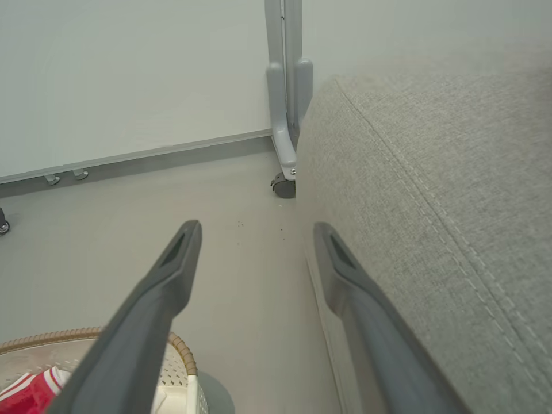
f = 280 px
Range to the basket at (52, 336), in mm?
291 mm
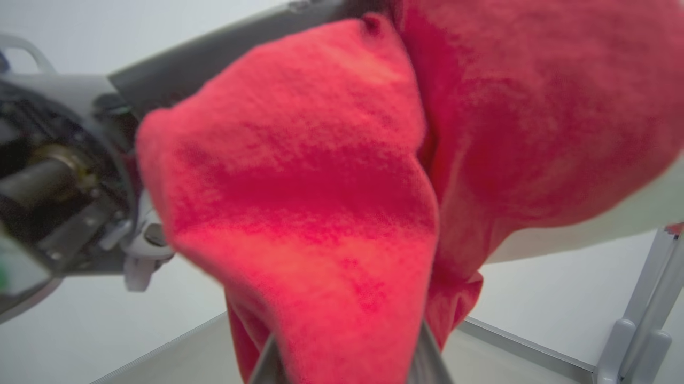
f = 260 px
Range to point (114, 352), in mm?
599 mm
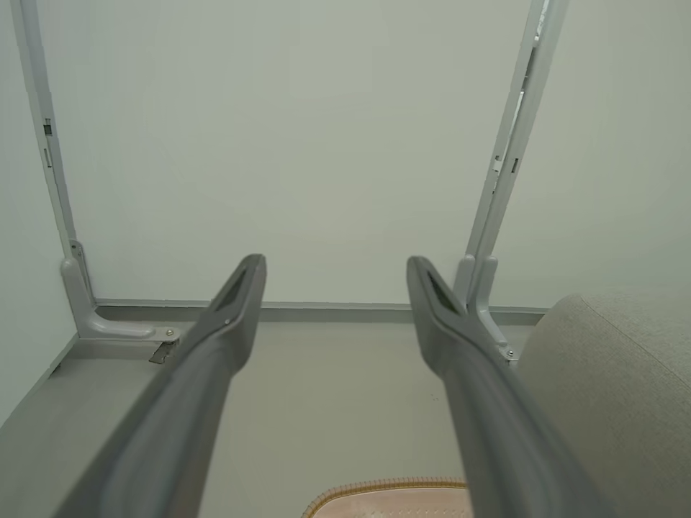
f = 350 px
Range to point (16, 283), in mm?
528 mm
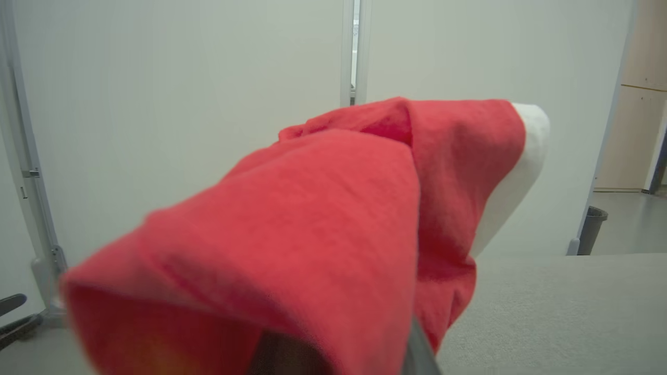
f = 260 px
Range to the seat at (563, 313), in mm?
377 mm
